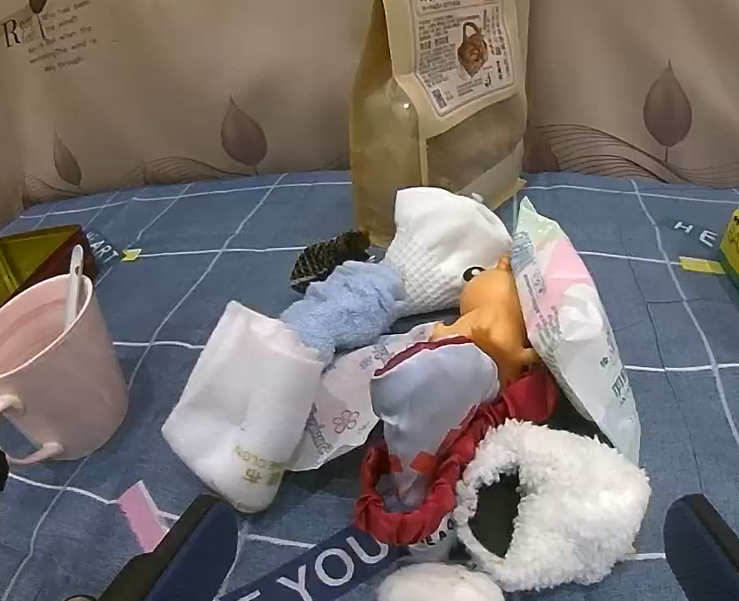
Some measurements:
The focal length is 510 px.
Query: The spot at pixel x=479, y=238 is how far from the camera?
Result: I'd say 31.3 cm.
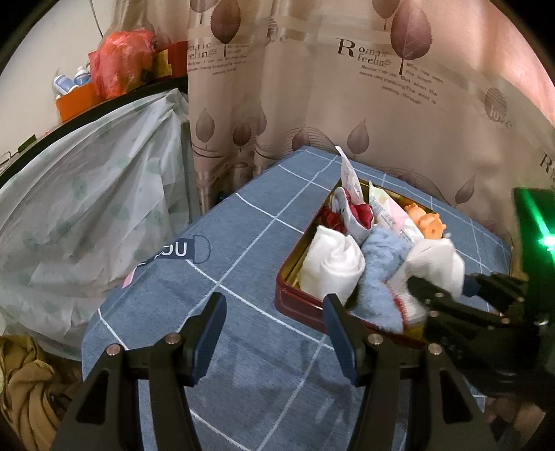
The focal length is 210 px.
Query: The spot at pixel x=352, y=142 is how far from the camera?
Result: I'd say 43.2 cm.
